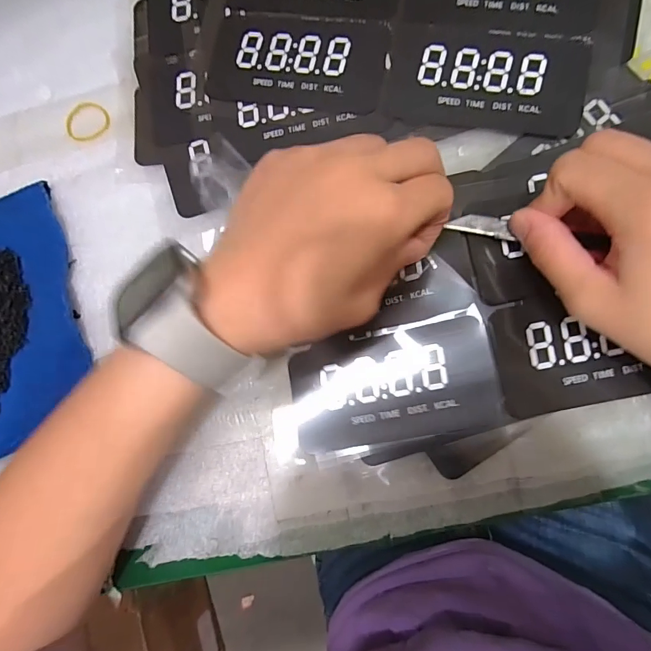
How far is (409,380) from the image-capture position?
0.222 m

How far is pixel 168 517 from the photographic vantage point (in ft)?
0.787

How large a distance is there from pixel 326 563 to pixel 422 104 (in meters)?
0.471

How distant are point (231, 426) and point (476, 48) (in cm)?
26.4

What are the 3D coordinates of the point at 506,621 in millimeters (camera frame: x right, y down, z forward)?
(138, 226, 292)

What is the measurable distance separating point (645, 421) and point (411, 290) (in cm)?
14.3

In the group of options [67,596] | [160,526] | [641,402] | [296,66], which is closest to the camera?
[67,596]

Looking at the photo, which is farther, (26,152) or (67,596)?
(26,152)

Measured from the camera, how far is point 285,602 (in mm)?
982

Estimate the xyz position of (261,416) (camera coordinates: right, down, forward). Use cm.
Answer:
(-3.7, 5.4, 23.5)

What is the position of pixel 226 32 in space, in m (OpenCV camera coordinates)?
(-0.063, -0.187, 0.276)

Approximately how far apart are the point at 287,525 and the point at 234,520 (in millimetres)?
31

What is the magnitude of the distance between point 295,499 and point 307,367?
0.253 feet

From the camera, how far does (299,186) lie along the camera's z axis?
168 millimetres

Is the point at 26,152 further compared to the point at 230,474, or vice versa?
the point at 26,152

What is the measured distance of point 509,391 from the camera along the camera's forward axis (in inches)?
8.41

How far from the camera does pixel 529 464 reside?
0.215 meters

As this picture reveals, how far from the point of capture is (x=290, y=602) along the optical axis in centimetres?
98.2

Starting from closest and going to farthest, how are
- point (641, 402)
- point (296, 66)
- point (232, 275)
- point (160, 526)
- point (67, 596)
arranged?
1. point (232, 275)
2. point (67, 596)
3. point (641, 402)
4. point (160, 526)
5. point (296, 66)

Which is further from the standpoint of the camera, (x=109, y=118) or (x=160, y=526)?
(x=109, y=118)

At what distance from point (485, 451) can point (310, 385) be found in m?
0.103

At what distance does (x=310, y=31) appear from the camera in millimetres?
266

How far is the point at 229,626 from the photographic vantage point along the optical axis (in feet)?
3.177
